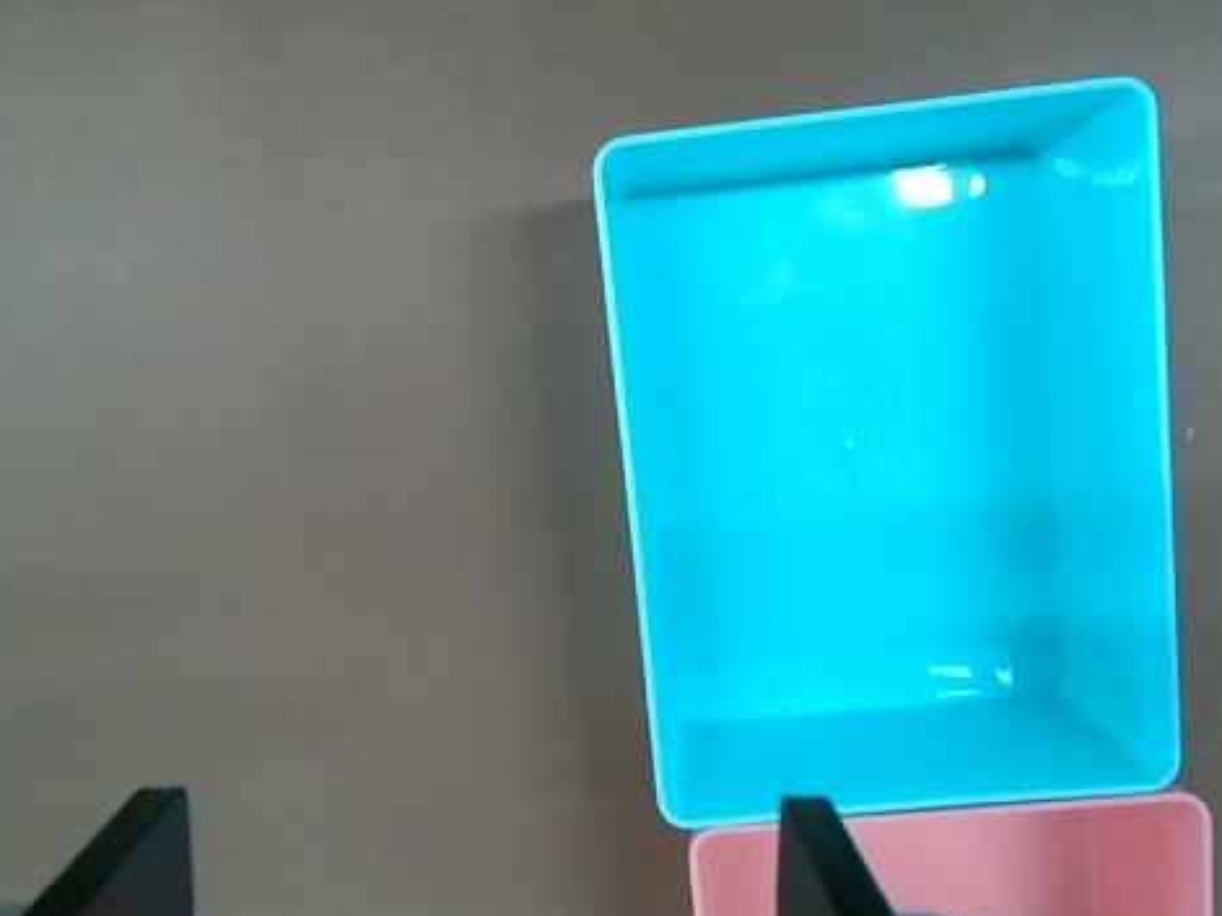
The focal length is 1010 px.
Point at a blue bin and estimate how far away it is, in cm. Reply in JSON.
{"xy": [891, 312], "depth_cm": 54.0}
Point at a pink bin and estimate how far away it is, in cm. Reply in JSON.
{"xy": [1090, 888], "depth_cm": 56.7}
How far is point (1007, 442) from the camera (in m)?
0.545
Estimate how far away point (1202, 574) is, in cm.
54.7
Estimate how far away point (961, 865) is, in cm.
57.1
